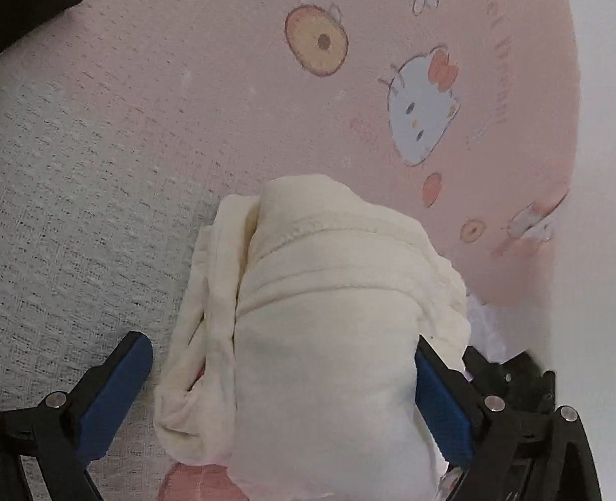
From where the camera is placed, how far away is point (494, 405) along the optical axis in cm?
6.9

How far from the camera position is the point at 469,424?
0.216 feet

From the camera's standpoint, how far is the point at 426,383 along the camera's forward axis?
0.094m

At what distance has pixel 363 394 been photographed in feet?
0.300

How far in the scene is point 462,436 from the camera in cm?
6.7

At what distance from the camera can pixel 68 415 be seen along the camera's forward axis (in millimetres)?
54

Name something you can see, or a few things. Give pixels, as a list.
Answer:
- cream garment (328, 356)
